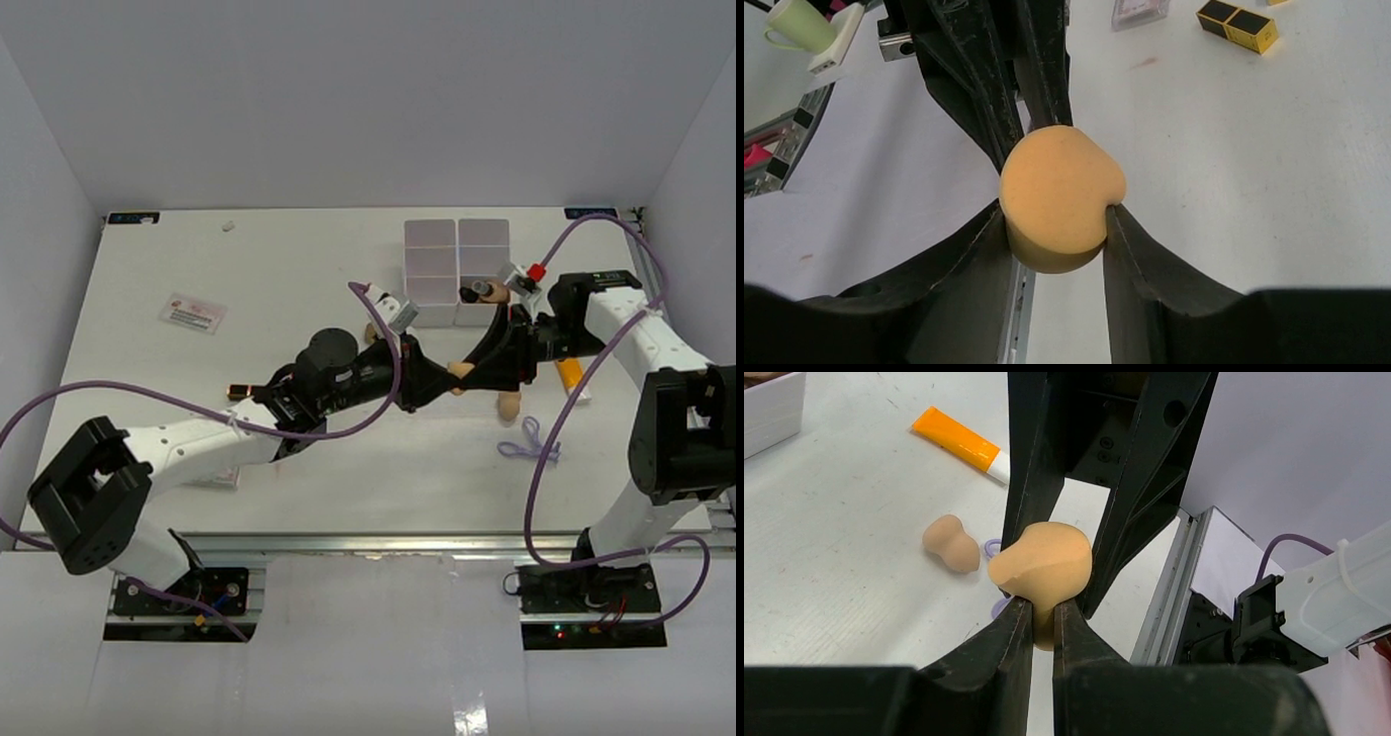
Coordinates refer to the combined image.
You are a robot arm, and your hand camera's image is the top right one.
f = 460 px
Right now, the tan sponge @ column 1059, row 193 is 1.1 inches from the gripper tips.
